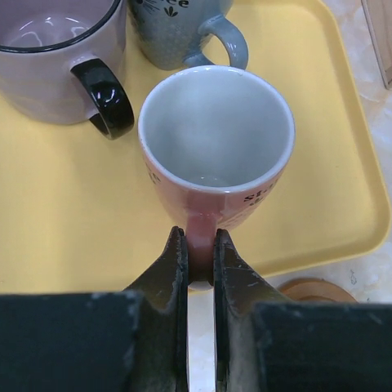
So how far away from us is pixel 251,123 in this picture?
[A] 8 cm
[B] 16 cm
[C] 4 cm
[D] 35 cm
[B]
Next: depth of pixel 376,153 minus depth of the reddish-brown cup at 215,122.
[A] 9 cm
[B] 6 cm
[A]
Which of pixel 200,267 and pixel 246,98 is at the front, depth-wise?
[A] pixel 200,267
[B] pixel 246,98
[A]
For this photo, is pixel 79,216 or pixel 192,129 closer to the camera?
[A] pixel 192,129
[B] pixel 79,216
[A]
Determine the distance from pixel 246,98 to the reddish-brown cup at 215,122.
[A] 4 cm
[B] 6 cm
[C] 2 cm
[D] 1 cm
[C]
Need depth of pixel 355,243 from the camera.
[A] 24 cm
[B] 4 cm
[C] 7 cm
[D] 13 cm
[A]
